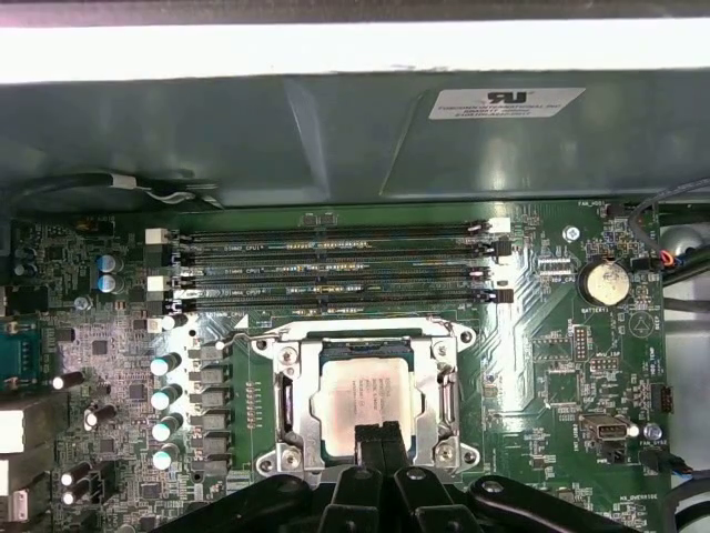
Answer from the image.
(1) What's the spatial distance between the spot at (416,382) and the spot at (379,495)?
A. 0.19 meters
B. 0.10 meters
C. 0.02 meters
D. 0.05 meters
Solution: B
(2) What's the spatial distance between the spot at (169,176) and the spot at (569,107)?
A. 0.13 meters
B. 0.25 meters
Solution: A
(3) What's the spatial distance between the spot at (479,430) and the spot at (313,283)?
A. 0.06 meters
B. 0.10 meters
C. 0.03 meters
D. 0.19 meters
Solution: B
